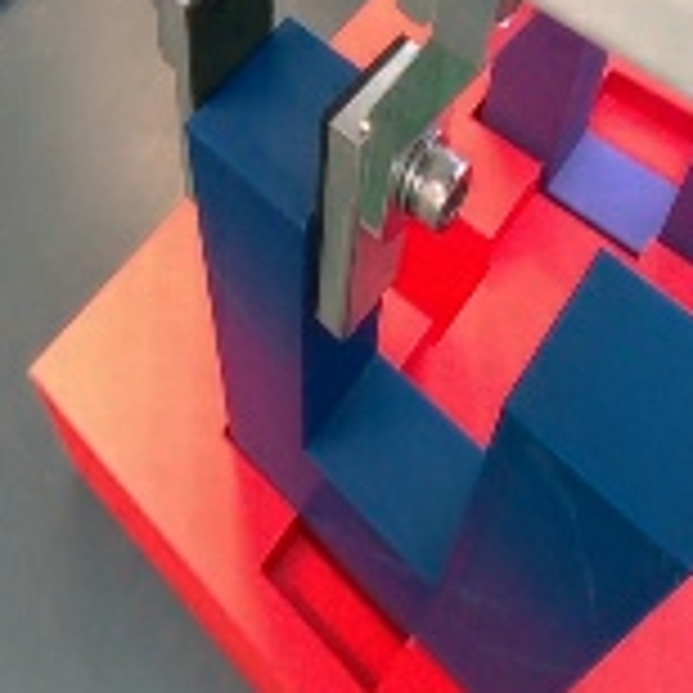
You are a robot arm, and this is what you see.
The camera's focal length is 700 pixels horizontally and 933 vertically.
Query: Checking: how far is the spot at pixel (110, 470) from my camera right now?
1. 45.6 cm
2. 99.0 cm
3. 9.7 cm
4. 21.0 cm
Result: 4. 21.0 cm
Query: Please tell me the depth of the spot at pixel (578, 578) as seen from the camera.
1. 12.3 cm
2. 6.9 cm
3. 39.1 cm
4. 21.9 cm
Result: 1. 12.3 cm
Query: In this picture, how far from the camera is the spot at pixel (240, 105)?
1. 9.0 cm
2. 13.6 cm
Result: 2. 13.6 cm
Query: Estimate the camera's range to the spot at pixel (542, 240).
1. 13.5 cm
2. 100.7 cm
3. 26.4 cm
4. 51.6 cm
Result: 3. 26.4 cm
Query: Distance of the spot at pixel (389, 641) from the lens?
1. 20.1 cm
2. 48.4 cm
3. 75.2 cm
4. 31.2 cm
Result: 1. 20.1 cm
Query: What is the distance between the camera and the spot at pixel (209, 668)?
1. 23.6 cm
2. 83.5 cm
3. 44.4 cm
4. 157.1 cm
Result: 1. 23.6 cm
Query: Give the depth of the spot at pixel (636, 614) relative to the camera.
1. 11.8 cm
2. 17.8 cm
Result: 1. 11.8 cm
